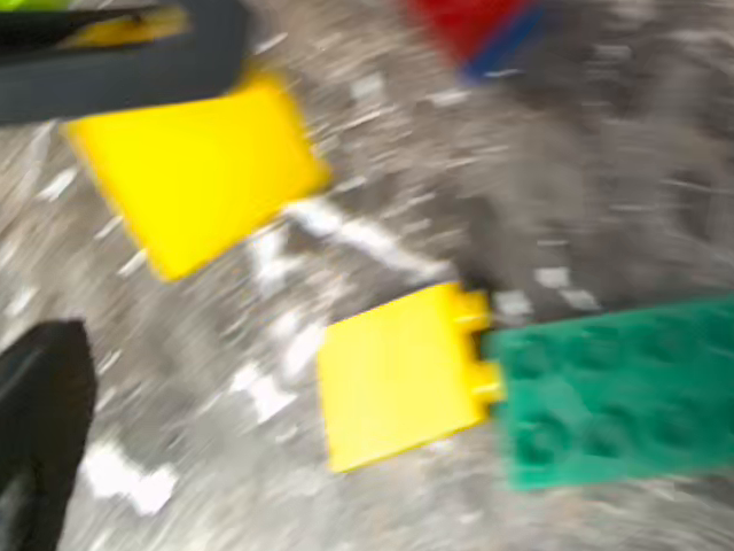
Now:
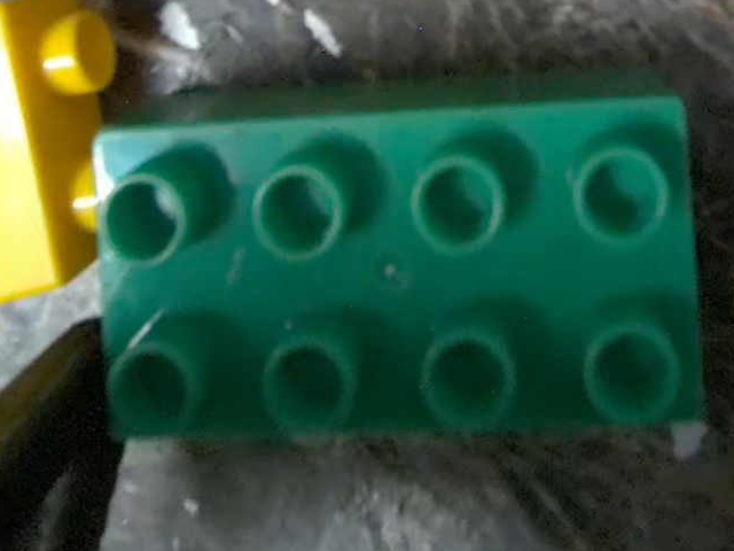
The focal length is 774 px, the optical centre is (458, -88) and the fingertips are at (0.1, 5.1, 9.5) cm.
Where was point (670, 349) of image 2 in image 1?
out of view
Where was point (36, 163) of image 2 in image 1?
[459, 366]
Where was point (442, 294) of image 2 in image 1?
[654, 399]
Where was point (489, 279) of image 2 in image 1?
[674, 389]
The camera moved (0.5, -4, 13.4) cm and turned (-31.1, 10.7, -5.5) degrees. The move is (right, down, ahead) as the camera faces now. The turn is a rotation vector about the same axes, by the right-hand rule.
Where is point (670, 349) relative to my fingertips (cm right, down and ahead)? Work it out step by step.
Same point in image 1: out of view, so can't triangulate
Depth ~ 7.7 cm
Right of the camera ~ 2.1 cm
Down from the camera ~ 4.0 cm
Offset = (right, down, depth) - fingertips = (2.1, 4.0, 7.7) - (0.1, 5.1, 9.5) = (2.0, -1.1, -1.8) cm
Between the fingers? maybe
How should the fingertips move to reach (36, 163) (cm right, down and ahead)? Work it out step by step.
Same point in image 1: (459, 366)
Lens distortion: small, but non-square pixels can throw off triangulation
Depth ~ 8.8 cm
Right of the camera ~ -4.8 cm
Down from the camera ~ 2.7 cm
Offset = (right, down, depth) - fingertips = (-4.8, 2.7, 8.8) - (0.1, 5.1, 9.5) = (-4.9, -2.4, -0.7) cm
Between the fingers? no
